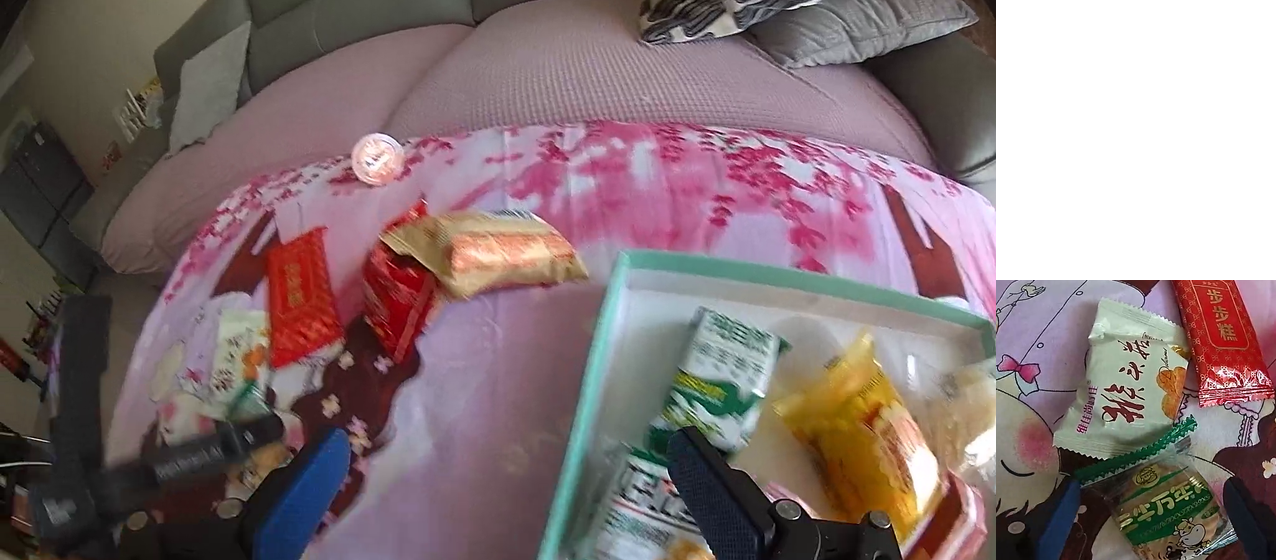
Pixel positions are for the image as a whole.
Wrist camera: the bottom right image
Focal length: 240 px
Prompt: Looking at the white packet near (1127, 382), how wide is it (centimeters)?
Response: around 5.0 centimeters

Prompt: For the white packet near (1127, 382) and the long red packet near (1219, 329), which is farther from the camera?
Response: the long red packet

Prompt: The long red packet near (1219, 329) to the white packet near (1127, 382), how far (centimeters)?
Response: around 7.2 centimeters

